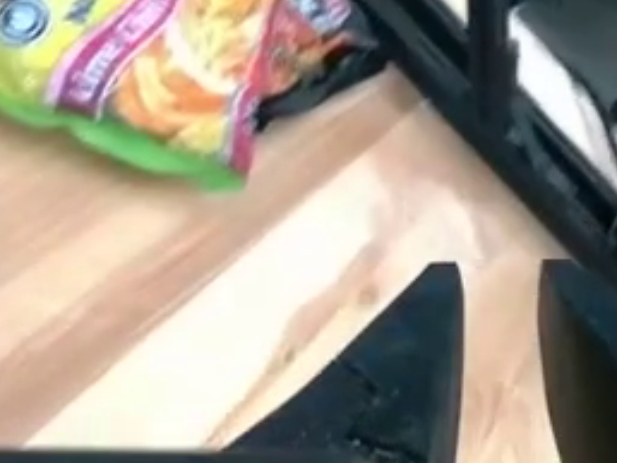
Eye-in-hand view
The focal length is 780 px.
What's the length of the vector from pixel (51, 125) to pixel (267, 301)?
[A] 2.3 inches
[B] 4.4 inches
B
Pixel (411, 10) is how far from pixel (214, 303)?
[A] 5.1 inches
[B] 7.4 inches
[C] 10.7 inches
[D] 3.5 inches
C
Do you think pixel (411, 10) or pixel (267, 301) is closer to the camera?
[A] pixel (267, 301)
[B] pixel (411, 10)
A
Is pixel (394, 106) farther from the camera than pixel (214, 303), or is it the other way around?
[A] pixel (394, 106)
[B] pixel (214, 303)
A
